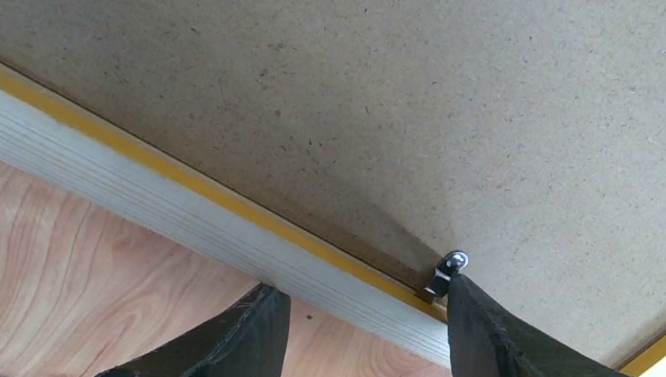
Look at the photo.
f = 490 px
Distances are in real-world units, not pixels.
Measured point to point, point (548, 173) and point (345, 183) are 59 mm apart.
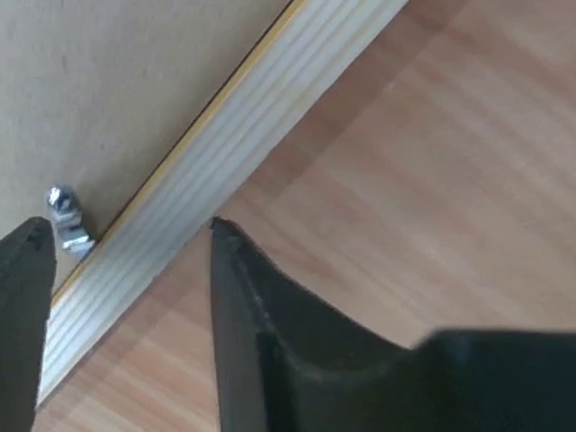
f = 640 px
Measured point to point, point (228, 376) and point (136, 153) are 68 mm apart.
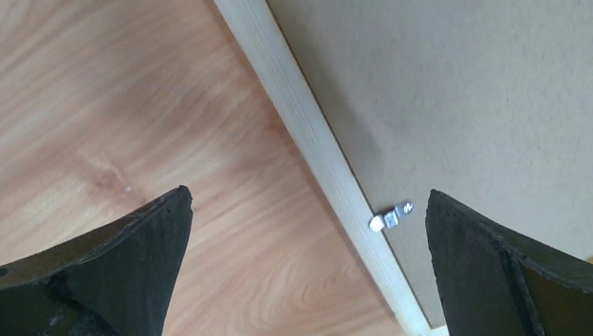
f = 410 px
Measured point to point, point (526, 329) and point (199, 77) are 137 mm apart.
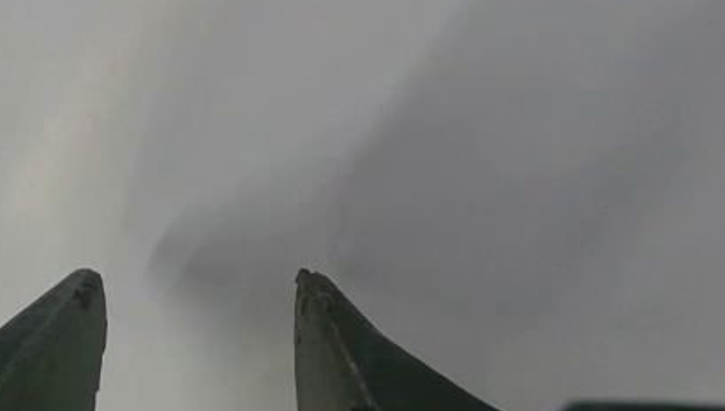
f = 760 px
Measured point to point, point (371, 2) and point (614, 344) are 83 mm apart.
